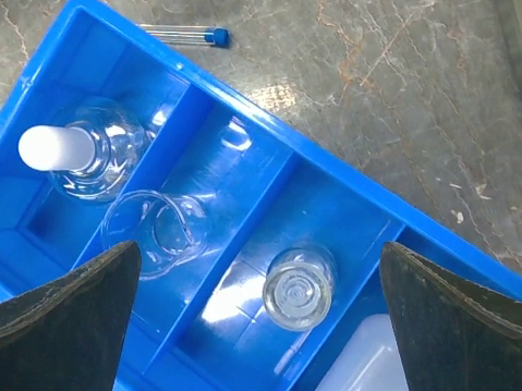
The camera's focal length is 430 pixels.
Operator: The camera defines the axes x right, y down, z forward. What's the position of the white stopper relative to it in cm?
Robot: (-11.7, -2.5, 27.1)
